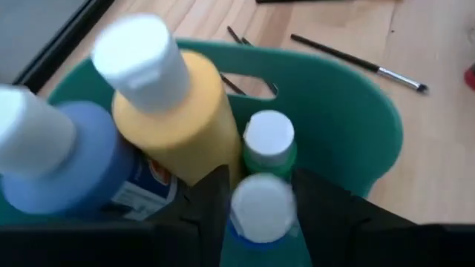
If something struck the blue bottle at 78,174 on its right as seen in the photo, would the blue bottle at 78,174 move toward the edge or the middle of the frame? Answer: the edge
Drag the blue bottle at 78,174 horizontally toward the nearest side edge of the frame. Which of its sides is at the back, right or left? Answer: right
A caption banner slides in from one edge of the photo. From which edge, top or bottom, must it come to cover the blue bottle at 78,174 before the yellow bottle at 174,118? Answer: bottom
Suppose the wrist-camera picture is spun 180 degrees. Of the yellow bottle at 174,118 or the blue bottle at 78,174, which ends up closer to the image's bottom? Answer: the yellow bottle
